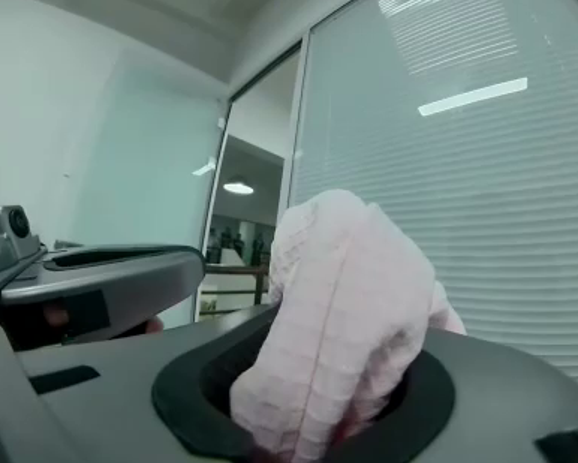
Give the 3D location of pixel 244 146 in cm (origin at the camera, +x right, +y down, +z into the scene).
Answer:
(-45.2, -83.7, 212.6)

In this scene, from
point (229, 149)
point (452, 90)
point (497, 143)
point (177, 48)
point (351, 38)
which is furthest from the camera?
point (229, 149)

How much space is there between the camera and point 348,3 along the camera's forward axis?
738 mm

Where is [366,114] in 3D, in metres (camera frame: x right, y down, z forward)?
(0.253, -0.380, 0.649)

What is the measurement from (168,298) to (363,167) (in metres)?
0.649

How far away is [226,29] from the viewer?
5.571 ft

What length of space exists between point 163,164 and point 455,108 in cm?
161.4

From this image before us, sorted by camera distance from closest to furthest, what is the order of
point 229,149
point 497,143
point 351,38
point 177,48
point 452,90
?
point 497,143, point 452,90, point 351,38, point 177,48, point 229,149

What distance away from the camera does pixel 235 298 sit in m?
2.111

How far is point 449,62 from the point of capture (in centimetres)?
43.2

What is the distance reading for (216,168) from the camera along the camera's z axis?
165.6 cm

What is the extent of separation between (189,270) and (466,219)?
53.9 cm

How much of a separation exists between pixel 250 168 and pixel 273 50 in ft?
4.446

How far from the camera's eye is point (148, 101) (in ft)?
4.144

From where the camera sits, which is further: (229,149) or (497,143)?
(229,149)

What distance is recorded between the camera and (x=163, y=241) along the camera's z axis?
4.747 feet

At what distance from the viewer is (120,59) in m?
1.080

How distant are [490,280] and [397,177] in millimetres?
340

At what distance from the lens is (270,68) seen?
1265 mm

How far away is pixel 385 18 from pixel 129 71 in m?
1.608

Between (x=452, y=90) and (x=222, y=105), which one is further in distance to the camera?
(x=222, y=105)

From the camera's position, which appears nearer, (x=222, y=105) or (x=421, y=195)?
(x=421, y=195)

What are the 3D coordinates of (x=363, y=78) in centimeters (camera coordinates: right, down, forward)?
(26.3, -54.2, 66.5)
